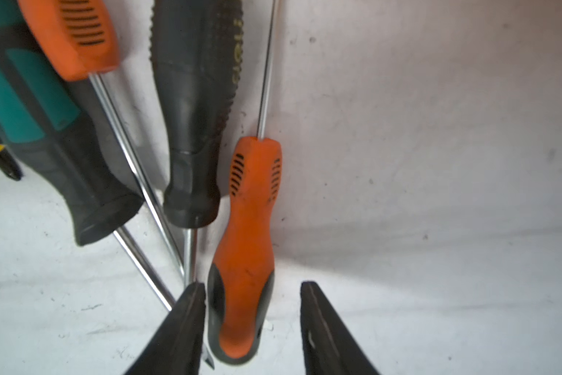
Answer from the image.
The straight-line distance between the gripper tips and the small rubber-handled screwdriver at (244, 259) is 0.02m.
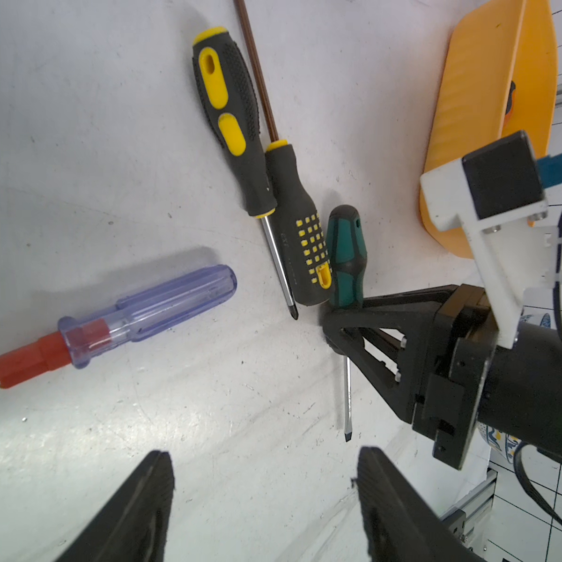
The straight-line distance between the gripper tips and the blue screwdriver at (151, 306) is 0.07m.
